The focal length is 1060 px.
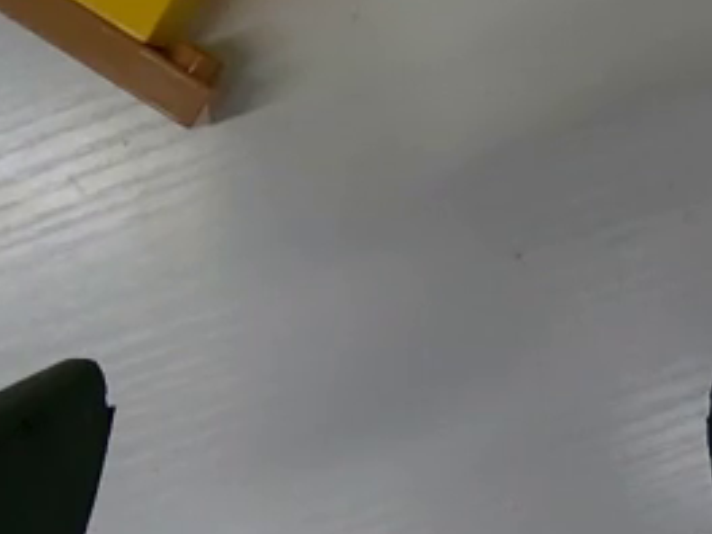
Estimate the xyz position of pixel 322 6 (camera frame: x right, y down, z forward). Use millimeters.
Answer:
(-7, -59, 240)

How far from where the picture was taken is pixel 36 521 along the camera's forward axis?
0.130m

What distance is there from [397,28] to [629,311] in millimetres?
86

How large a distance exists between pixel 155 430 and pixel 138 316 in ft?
0.090

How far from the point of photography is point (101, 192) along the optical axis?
247 mm

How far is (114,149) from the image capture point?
0.245 metres

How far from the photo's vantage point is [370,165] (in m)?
0.245

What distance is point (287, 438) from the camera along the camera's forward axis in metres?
0.256

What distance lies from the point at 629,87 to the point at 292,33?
0.258 ft

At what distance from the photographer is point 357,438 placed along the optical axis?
0.839ft

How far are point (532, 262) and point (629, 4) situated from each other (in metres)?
0.064

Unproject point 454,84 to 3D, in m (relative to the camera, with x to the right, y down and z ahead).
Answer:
(0.023, -0.042, 0.242)

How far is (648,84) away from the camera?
0.794 feet

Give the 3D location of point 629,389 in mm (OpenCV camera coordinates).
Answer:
(67, 30, 254)

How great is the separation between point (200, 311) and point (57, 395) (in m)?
0.114

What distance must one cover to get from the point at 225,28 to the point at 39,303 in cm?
7.6

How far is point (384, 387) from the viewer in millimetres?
254

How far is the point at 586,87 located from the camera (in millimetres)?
242
